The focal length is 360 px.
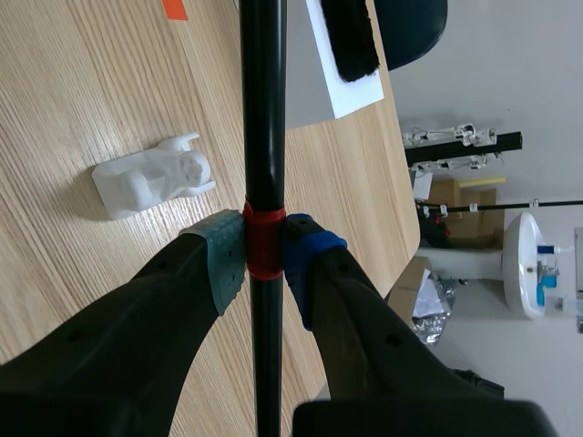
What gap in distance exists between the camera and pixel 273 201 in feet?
0.380

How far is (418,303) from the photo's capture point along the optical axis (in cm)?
218.2

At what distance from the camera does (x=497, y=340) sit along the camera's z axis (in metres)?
2.220

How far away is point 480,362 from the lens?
222.5cm

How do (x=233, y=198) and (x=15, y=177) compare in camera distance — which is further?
(x=233, y=198)

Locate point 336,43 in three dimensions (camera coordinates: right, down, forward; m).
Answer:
(0.037, -0.160, 0.328)

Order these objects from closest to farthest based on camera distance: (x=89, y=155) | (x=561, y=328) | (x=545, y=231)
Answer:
1. (x=89, y=155)
2. (x=561, y=328)
3. (x=545, y=231)

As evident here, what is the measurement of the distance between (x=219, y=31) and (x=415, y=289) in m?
2.052

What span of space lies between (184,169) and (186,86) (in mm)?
95

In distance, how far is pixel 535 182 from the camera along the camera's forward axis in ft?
7.245

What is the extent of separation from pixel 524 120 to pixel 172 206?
1975 mm

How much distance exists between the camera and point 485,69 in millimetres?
1541

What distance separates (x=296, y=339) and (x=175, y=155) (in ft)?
0.836

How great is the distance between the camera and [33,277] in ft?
0.695

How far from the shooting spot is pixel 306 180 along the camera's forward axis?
422mm

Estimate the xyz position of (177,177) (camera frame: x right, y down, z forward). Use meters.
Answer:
(-0.084, -0.028, 0.249)

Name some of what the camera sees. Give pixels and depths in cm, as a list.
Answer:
- rod (262, 137): 10.5 cm

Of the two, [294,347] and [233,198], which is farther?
[294,347]
